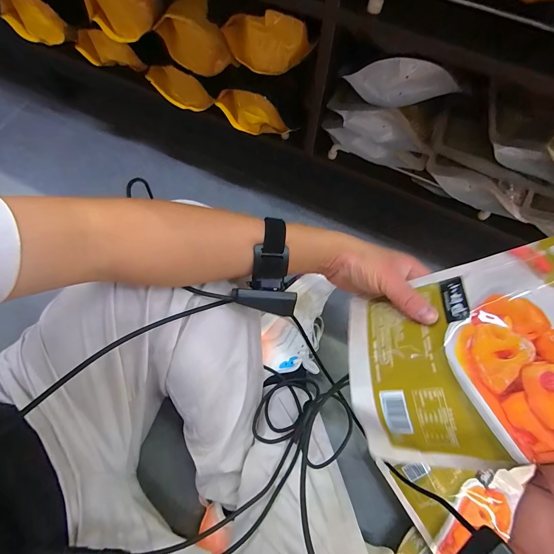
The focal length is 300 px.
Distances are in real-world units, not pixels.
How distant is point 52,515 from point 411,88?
1.958ft

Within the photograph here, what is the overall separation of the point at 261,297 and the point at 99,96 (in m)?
0.681

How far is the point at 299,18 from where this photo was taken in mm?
344

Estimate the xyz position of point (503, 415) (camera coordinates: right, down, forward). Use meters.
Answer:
(0.172, 0.105, 0.228)

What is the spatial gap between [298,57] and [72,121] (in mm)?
604

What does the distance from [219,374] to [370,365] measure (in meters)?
0.177

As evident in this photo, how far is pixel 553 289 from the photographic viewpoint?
0.226m

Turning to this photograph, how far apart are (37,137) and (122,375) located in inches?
27.22

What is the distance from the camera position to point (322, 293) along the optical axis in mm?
479

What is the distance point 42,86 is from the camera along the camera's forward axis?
733mm

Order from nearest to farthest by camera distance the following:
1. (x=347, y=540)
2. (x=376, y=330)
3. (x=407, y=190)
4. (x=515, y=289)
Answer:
(x=515, y=289) → (x=376, y=330) → (x=347, y=540) → (x=407, y=190)

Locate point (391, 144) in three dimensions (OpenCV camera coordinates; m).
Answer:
(0.164, -0.189, 0.431)

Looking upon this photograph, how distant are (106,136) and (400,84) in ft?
2.095

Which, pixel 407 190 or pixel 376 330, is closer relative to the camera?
pixel 376 330

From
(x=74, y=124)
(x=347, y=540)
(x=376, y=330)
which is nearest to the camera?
(x=376, y=330)

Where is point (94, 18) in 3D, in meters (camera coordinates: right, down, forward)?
(-0.259, -0.367, 0.424)

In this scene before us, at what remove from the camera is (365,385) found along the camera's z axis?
287 mm

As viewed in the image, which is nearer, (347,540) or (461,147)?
(347,540)

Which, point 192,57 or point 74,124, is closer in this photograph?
point 192,57

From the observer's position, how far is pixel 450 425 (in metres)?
0.244

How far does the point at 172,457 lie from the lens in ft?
1.572

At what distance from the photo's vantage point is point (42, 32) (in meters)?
0.505

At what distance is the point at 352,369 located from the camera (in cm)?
30.3
